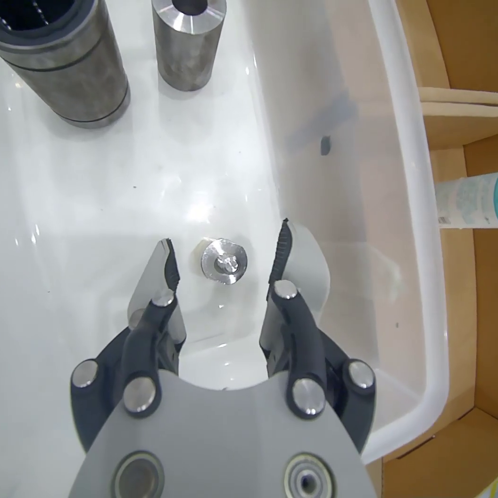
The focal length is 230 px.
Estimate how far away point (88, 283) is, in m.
0.147
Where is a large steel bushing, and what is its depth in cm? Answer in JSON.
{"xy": [57, 61], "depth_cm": 8.6}
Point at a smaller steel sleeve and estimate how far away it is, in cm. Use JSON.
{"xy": [190, 39], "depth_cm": 11.2}
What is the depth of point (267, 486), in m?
0.042
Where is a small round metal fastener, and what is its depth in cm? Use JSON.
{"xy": [224, 262], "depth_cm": 11.8}
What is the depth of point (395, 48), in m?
0.078
